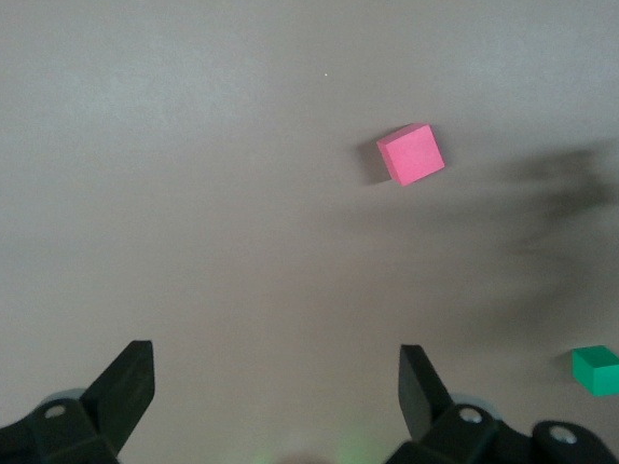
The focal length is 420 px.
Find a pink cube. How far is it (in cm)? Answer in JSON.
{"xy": [409, 150], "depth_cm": 52.4}
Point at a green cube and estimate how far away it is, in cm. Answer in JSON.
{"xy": [600, 369], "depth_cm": 60.9}
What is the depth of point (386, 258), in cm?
61.8
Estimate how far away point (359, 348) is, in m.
0.65
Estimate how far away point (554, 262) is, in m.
0.62
